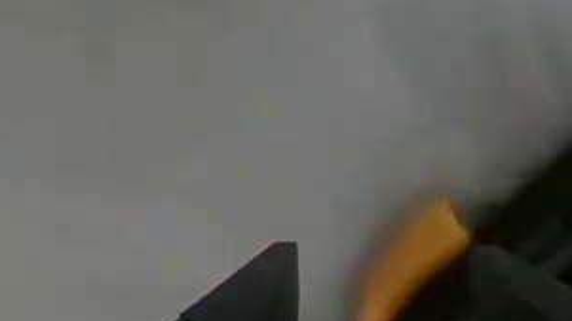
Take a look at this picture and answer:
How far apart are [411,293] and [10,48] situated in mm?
136

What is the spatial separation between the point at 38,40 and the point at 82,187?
41 millimetres

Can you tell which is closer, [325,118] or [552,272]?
[325,118]

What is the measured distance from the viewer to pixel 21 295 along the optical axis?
0.18 meters

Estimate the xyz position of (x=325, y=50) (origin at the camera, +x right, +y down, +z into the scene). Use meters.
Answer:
(0.010, -0.027, 0.154)

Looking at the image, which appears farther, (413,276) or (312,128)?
(413,276)

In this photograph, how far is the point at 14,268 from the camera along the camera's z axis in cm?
17.6

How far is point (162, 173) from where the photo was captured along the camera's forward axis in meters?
0.17

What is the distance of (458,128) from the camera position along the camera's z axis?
177 millimetres

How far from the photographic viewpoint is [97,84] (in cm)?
14.8

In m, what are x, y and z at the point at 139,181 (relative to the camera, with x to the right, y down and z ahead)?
(-0.038, 0.006, 0.167)

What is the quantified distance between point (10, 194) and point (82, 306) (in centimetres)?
4.6

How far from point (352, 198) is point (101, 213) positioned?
7.1cm

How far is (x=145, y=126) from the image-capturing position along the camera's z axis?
0.516 feet

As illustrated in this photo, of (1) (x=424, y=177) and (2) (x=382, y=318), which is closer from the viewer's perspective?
(1) (x=424, y=177)

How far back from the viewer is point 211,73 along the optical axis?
5.97 inches

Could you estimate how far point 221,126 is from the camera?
16.1 cm

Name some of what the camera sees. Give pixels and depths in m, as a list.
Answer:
- orange pepper [411,266]: 0.196 m
